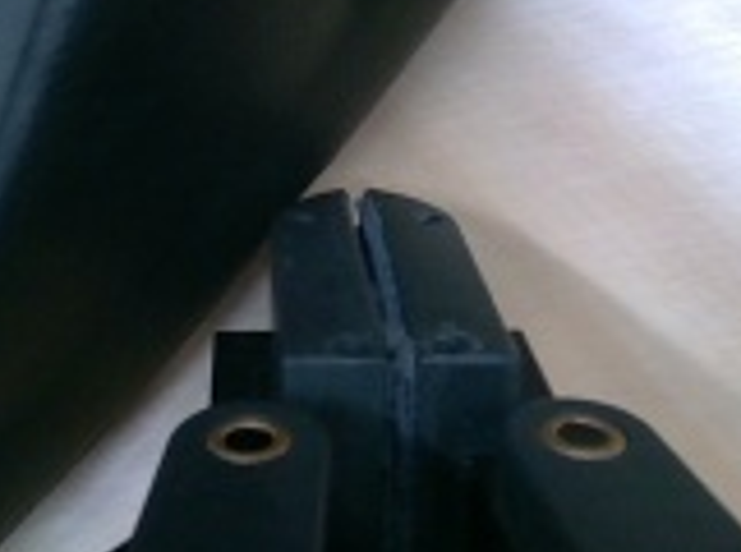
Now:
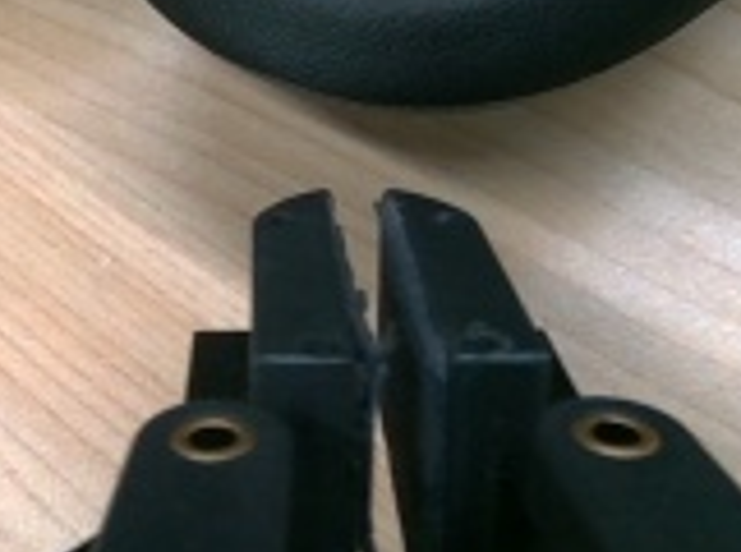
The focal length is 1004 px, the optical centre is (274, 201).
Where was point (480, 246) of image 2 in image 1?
on the gripper
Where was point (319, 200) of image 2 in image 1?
on the gripper
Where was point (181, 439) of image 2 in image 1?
on the gripper
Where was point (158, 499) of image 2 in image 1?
on the gripper
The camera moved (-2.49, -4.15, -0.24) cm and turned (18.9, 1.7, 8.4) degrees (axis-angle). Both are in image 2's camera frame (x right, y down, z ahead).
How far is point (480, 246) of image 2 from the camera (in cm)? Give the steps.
Same point in image 1: it moves with the camera, so can't triangulate
Depth ≈ 8.6 cm
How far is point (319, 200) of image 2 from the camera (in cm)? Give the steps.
Same point in image 1: it moves with the camera, so can't triangulate
Depth ≈ 9.7 cm
